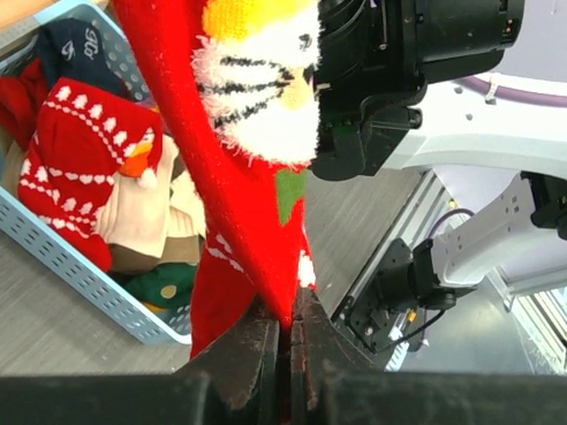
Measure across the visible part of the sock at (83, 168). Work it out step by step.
Actual span ~ 12.8 cm
Edge pixels: (56, 230), (115, 96)
Span in the image = sqrt((115 - 56)**2 + (230 - 96)**2) = 146 px
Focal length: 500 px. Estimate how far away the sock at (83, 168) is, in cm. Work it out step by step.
Depth = focal length * actual span / span in the image = 500 * 12.8 / 146 = 43.8 cm
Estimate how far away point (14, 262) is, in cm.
44.4
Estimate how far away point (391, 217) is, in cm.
82.9
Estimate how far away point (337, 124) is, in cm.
27.2
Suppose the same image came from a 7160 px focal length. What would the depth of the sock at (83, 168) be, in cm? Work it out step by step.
Depth = focal length * actual span / span in the image = 7160 * 12.8 / 146 = 627.7 cm
